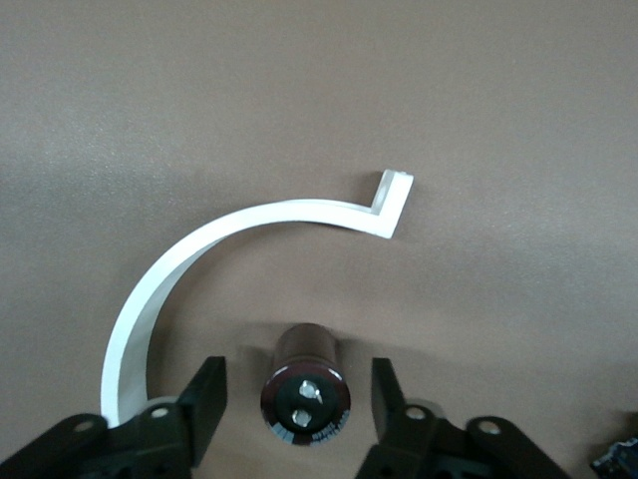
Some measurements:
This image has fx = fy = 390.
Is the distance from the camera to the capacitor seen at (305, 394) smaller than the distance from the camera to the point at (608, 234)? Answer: Yep.
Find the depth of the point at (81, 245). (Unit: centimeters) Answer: About 16.4 centimeters.
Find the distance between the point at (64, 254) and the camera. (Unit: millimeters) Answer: About 164 millimeters.
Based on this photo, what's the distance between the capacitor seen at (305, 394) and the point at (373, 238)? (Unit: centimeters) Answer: About 7.2 centimeters.
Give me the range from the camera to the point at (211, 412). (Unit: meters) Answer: About 0.138 meters.
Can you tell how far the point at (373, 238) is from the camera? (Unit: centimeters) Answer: About 16.5 centimeters.
